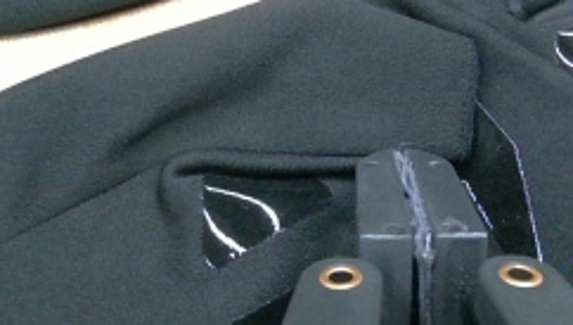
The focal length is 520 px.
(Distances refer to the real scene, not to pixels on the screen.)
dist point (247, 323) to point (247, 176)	0.03m
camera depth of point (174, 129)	0.11m
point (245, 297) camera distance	0.09m
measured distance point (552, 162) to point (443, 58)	0.03m
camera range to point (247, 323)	0.09m
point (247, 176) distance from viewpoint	0.10m
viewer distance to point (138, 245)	0.10m
